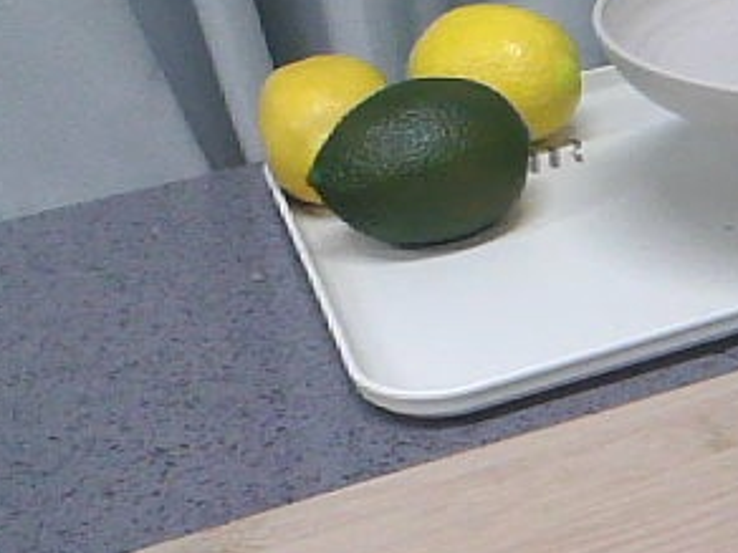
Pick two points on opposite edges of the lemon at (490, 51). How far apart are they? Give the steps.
Real span ≈ 7.3 cm
Edge pixels: (435, 22), (578, 98)
Span in pixels = √((578 - 435)² + (98 - 22)²) = 162 px
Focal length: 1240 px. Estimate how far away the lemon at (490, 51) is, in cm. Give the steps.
Distance = focal length × real span / span in pixels = 1240 × 7.3 / 162 = 55.9 cm
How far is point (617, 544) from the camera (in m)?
0.309
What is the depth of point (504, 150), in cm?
47.7
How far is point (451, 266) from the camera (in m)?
0.484
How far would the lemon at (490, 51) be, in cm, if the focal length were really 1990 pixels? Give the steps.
Distance = focal length × real span / span in pixels = 1990 × 7.3 / 162 = 89.7 cm
